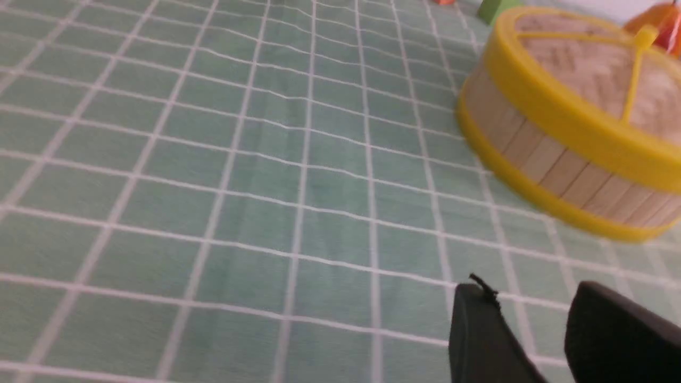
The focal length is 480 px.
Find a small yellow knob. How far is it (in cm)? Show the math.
Location: (646, 35)
Opposite edges: (637, 48), (652, 26)
Apparent span = √((652 - 637)² + (48 - 26)²) = 27 px
Actual span ≈ 2.2 cm
Depth = focal length · actual span / apparent span = 480 · 2.2 / 27 = 39.1 cm
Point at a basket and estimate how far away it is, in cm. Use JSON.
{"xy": [568, 115], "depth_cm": 32.7}
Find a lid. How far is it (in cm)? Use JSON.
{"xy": [618, 73], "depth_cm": 35.9}
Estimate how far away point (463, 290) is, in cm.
10.8
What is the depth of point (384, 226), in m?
0.298
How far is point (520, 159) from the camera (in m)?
0.361
